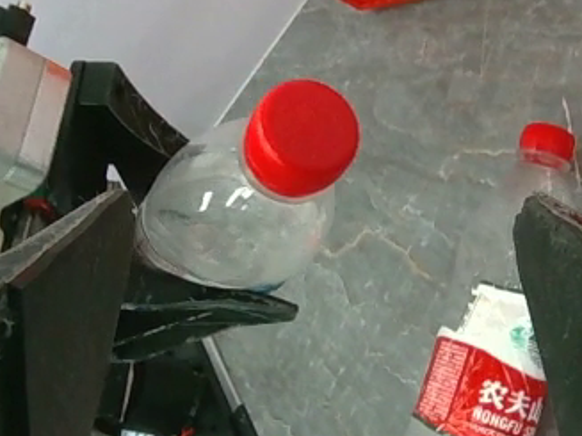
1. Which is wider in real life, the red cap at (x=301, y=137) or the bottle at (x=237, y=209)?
The bottle.
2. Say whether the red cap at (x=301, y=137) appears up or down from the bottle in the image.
Up.
